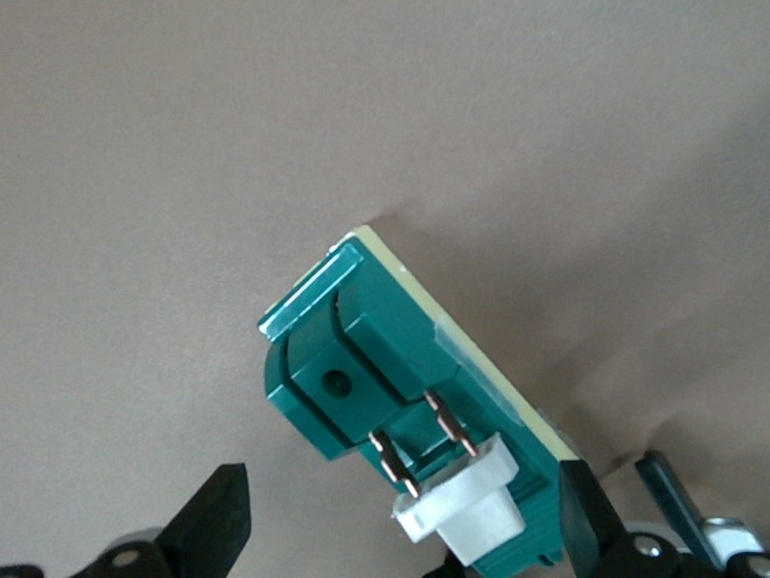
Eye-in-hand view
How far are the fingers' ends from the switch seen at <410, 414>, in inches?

0.8

